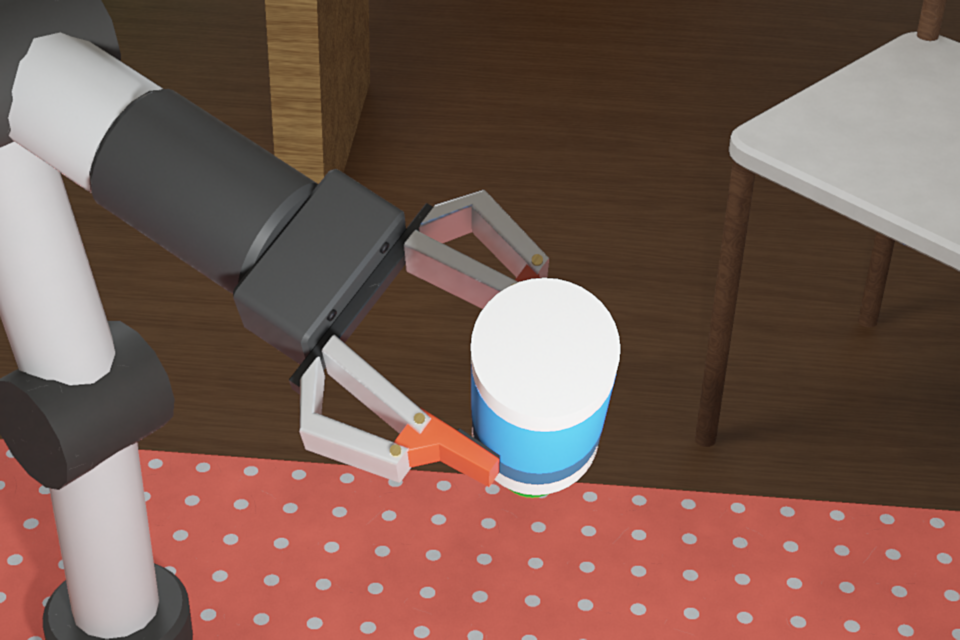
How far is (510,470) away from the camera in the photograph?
0.61 metres

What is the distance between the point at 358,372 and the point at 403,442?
0.03m

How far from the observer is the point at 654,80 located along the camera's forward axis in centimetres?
292.6

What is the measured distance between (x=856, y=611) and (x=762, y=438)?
1114mm

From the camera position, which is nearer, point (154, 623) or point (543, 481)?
point (543, 481)

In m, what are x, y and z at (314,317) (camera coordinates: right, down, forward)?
(-0.062, -0.001, 0.606)

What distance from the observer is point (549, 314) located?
550mm

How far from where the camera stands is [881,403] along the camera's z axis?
2202 mm

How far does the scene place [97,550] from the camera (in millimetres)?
910

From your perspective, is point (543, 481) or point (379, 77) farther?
point (379, 77)

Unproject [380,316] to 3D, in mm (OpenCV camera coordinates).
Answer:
(-144, -5, 2333)

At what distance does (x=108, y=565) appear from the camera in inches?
36.15

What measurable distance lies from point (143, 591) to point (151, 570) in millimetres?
13

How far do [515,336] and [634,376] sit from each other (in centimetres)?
170.2

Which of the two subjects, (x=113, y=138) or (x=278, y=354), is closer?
(x=113, y=138)

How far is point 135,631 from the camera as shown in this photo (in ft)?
3.14

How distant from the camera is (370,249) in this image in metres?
0.62

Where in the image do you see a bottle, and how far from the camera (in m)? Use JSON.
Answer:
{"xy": [542, 382], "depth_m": 0.542}
